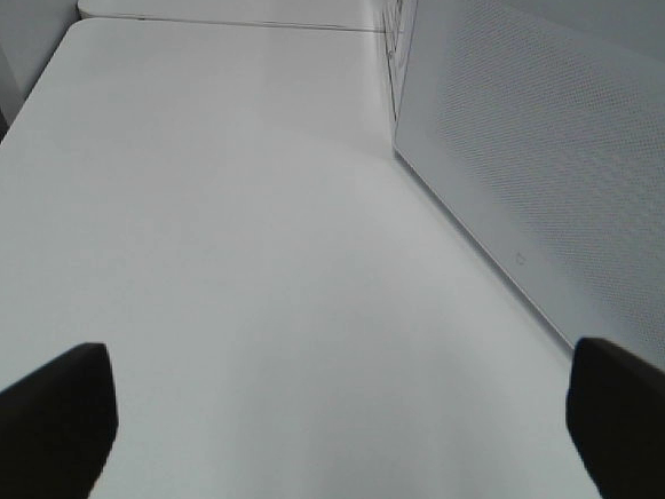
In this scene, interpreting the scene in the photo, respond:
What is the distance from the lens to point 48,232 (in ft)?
1.562

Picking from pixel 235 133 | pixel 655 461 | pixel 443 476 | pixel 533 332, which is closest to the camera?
pixel 655 461

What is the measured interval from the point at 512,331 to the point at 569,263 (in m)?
0.073

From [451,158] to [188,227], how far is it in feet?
0.758

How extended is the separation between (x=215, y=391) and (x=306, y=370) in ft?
0.206

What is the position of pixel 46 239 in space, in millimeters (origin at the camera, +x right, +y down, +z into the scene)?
(-234, -8, 471)

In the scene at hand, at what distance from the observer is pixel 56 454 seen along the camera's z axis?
3.92 inches

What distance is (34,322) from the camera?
419 millimetres

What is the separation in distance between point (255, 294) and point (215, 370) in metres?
0.069

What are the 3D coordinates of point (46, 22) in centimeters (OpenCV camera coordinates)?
(-32.6, -25.9, 65.0)

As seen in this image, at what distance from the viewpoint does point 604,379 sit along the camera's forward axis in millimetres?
107

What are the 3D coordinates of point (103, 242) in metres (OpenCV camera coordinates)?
(-0.188, -0.006, 0.472)

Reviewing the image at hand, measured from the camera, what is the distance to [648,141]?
0.980 feet

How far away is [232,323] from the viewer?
425 millimetres

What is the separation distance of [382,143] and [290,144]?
0.308ft

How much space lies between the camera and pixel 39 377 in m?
0.101

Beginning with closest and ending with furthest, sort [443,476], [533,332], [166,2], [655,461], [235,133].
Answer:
[655,461], [443,476], [533,332], [235,133], [166,2]

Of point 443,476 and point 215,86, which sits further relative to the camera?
point 215,86

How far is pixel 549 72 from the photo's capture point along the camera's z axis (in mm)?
343

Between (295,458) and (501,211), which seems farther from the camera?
(501,211)

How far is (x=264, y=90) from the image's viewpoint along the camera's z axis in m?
0.620

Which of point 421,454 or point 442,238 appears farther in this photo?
point 442,238

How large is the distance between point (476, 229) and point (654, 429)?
15.32 inches
